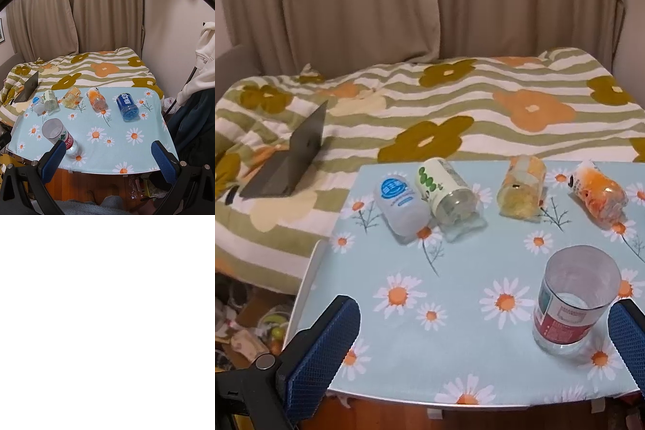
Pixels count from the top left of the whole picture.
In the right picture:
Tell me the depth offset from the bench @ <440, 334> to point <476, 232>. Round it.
9 cm
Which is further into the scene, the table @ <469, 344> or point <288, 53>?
point <288, 53>
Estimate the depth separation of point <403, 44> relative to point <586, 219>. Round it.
97 cm
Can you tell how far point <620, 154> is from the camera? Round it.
60 cm
